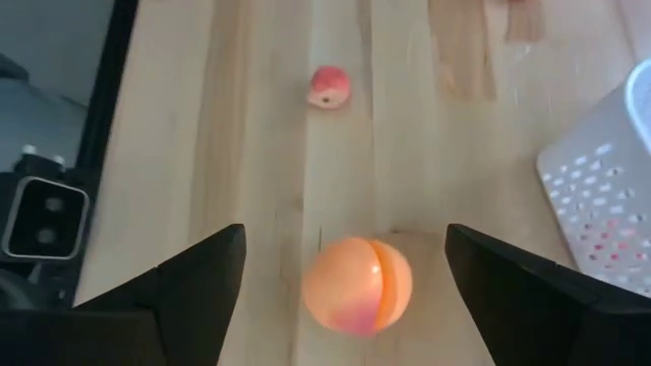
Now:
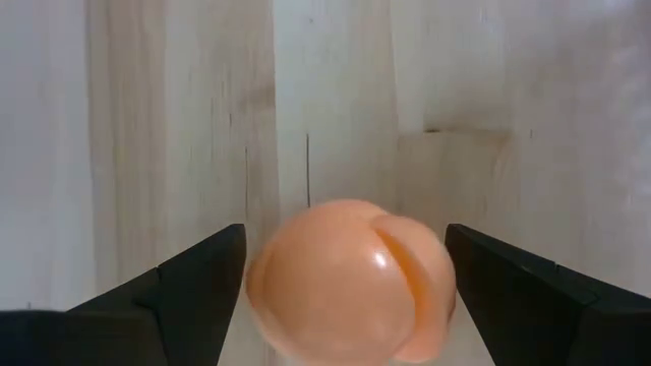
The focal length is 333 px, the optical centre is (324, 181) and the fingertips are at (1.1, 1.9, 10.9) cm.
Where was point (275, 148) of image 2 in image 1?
[300, 237]
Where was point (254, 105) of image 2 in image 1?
[290, 208]
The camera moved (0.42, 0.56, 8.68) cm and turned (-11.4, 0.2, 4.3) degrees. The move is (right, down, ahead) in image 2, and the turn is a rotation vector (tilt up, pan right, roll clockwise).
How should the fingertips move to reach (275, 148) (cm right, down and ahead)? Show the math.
Match in image 1: (300, 237)
Lens distortion: small
Without the rotation = (300, 237) rotated by (11.4, -0.2, -4.3) degrees = (301, 172)
Parallax in x = 301 - 275 = 26 px
Pixels from centre = 301 - 324 = -23 px
Depth = (focal length · move right - pixels from centre · move ahead) / parallax = (333 · 0.42 - (-23) · 8.68) / 26 = (139.86 - (-199.64)) / 26 = 339.5 / 26 = 13.1 cm
Right of the camera = (x - centre x) · depth / focal length = (275 - 324) · 13.1 / 333 = -1.9 cm
Down from the camera = (y - centre y) · depth / focal length = (148 - 181) · 13.1 / 333 = -1.3 cm
Offset = (right, down, depth) - fingertips = (-1.9, -1.3, 13.1) - (1.1, 1.9, 10.9) = (-3.0, -3.2, 2.2) cm
Between the fingers? no
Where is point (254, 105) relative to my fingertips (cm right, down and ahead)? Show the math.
Match in image 1: (290, 208)
Lens distortion: small
Without the rotation = (290, 208) rotated by (11.4, -0.2, -4.3) degrees = (288, 144)
Parallax in y = 144 - 105 = 39 px
Pixels from centre = 144 - 181 = -37 px
Depth = (focal length · move down - pixels from centre · move ahead) / parallax = (333 · 0.56 - (-37) · 8.68) / 39 = (186.48 - (-321.16)) / 39 = 507.64 / 39 = 13.0 cm
Right of the camera = (x - centre x) · depth / focal length = (254 - 324) · 13.0 / 333 = -2.7 cm
Down from the camera = (y - centre y) · depth / focal length = (105 - 181) · 13.0 / 333 = -3.0 cm
Offset = (right, down, depth) - fingertips = (-2.7, -3.0, 13.0) - (1.1, 1.9, 10.9) = (-3.8, -4.9, 2.1) cm
Between the fingers? no
